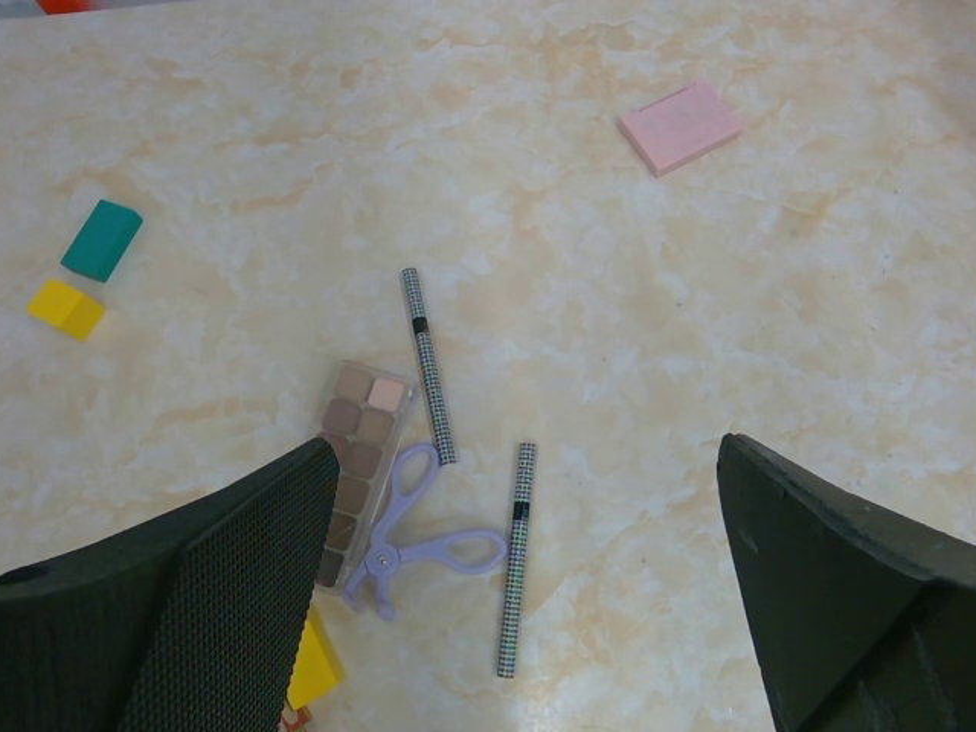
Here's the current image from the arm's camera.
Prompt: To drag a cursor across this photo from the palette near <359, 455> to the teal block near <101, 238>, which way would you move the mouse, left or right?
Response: left

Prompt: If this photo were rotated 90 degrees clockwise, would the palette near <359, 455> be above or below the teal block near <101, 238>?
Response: below

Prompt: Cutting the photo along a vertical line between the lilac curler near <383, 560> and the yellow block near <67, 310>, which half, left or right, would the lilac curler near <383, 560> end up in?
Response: right

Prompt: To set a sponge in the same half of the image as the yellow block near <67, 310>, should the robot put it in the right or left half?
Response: left

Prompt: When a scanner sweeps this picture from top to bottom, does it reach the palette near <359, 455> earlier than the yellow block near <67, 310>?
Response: no

